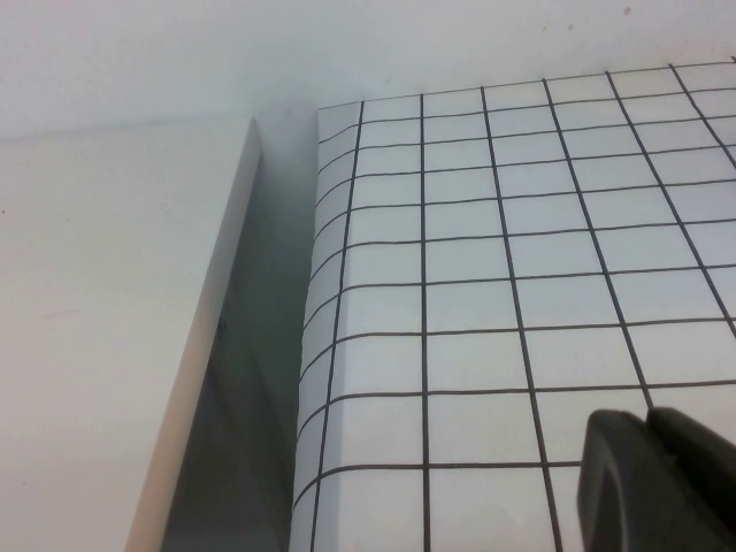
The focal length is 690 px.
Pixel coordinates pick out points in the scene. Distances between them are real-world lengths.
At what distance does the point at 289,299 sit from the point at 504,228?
0.34 metres

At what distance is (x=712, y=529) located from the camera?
0.08m

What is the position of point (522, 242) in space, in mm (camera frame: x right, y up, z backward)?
(101, 27, -442)

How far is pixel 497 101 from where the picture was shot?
0.58m

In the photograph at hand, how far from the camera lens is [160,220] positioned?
20.08 inches

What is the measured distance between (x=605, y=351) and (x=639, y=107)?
0.852ft

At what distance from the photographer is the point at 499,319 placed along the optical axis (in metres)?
0.40

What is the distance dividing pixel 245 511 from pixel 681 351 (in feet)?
1.88

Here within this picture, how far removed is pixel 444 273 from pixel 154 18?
0.31 metres

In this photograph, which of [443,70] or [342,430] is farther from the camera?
[443,70]

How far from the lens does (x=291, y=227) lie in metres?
0.68

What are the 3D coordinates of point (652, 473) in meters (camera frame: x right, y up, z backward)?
(0.036, -0.024, -0.088)

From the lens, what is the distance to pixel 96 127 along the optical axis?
604mm

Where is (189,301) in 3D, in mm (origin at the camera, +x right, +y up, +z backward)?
(-107, -10, -428)

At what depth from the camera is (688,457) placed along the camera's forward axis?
9.3cm

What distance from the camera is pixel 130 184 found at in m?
0.55

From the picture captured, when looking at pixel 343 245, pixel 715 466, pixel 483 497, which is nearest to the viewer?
pixel 715 466

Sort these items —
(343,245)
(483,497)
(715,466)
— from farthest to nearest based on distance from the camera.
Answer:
(343,245) > (483,497) > (715,466)

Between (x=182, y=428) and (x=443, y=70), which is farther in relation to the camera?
(x=443, y=70)

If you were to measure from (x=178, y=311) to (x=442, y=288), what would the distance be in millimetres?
161

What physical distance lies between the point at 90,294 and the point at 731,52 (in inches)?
20.88

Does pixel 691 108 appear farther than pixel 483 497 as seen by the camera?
Yes

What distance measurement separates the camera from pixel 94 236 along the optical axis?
504 millimetres
